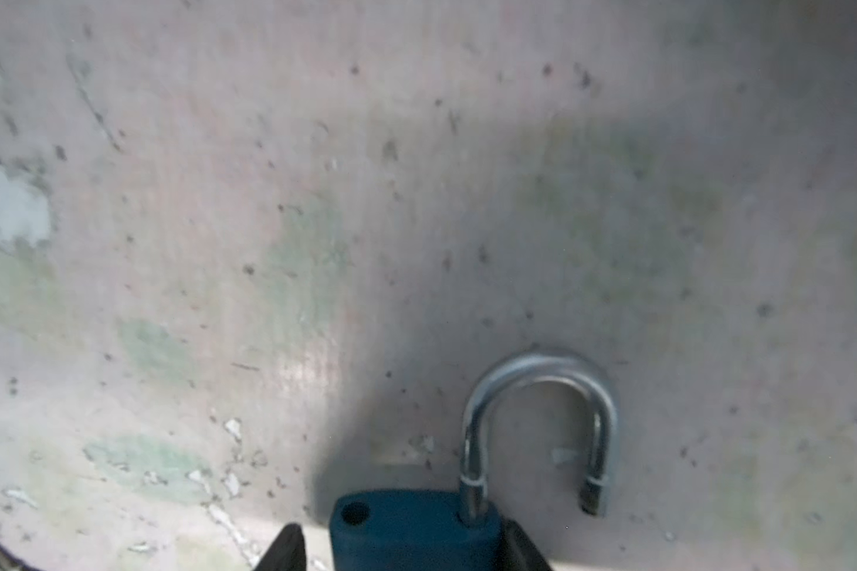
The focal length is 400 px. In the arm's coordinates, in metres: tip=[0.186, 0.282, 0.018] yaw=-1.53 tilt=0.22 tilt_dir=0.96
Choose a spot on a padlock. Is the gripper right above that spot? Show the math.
Padlock: pixel (413, 543)
Spot straight below the gripper: (390, 543)
Gap right in the picture ≈ 0.006 m
Gap up in the picture ≈ 0.009 m
Picture right, in the arm's axes = (cos(yaw), sin(yaw)) = (cos(-1.53), sin(-1.53)) = (0.041, -0.999)
Picture up, in the arm's axes = (-sin(yaw), cos(yaw)) = (0.999, 0.041)
Move = gap right × picture right + gap up × picture up = 0.006 × (0.041, -0.999) + 0.009 × (0.999, 0.041) = (0.009, -0.006) m
New position = tip + move = (0.186, 0.282) + (0.009, -0.006) = (0.195, 0.276) m
Length of the move = √(0.009² + (-0.006)²) = 0.011 m
Lined up (within 0.02 m)? 0.011 < 0.02, so yes
